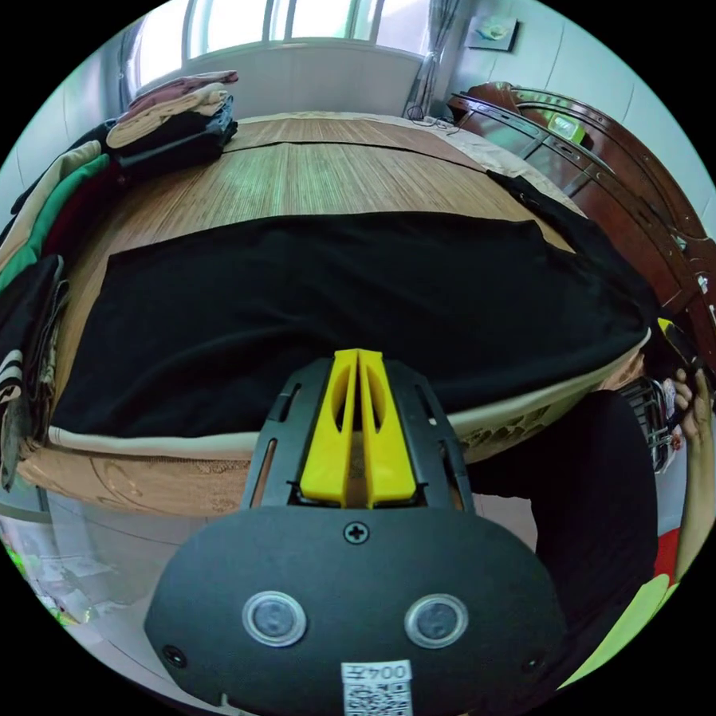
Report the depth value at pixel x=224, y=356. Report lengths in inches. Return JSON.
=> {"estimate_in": 7.2}
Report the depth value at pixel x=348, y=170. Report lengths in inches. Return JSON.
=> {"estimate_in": 17.5}
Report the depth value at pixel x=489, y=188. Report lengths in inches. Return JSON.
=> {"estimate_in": 22.6}
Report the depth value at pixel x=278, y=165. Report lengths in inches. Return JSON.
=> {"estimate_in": 17.0}
